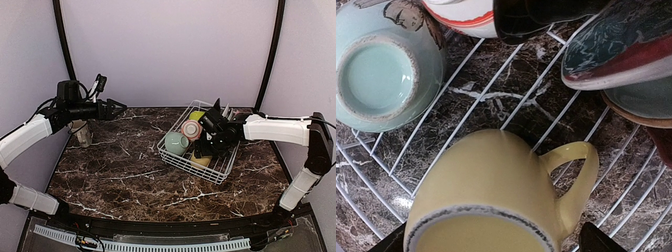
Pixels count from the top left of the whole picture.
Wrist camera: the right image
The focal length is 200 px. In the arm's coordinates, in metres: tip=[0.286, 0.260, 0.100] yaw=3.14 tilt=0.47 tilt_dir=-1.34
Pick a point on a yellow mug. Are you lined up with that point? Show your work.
Yellow mug: at (491, 193)
Going straight down, the gripper lands at: (510, 191)
Gap right in the picture ≈ 0.002 m
Gap up in the picture ≈ 0.032 m
Picture right, in the arm's axes = (cos(yaw), sin(yaw)) = (cos(3.14), sin(3.14)) = (-1.000, 0.002)
Picture up, in the arm's axes = (-sin(yaw), cos(yaw)) = (-0.002, -1.000)
Move = gap right * picture right + gap up * picture up = 0.002 * (-1.000, 0.002) + 0.032 * (-0.002, -1.000) = (-0.002, -0.032) m
Goal = tip + move = (0.286, 0.260) + (-0.002, -0.032) = (0.284, 0.228) m
Distance to move = sqrt((-0.002)^2 + (-0.032)^2) = 0.032 m
Lined up (within 0.02 m)? 0.032 >= 0.02, so no
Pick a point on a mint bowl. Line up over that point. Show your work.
Mint bowl: at (376, 68)
Going straight down, the gripper lands at: (510, 191)
Gap right in the picture ≈ -0.068 m
Gap up in the picture ≈ 0.090 m
Picture right, in the arm's axes = (cos(yaw), sin(yaw)) = (cos(3.14), sin(3.14)) = (-1.000, 0.002)
Picture up, in the arm's axes = (-sin(yaw), cos(yaw)) = (-0.002, -1.000)
Move = gap right * picture right + gap up * picture up = -0.068 * (-1.000, 0.002) + 0.090 * (-0.002, -1.000) = (0.068, -0.090) m
Goal = tip + move = (0.286, 0.260) + (0.068, -0.090) = (0.354, 0.170) m
Distance to move = sqrt(0.068^2 + (-0.090)^2) = 0.113 m
Already lined up (within 0.02 m)? 0.113 >= 0.02, so no
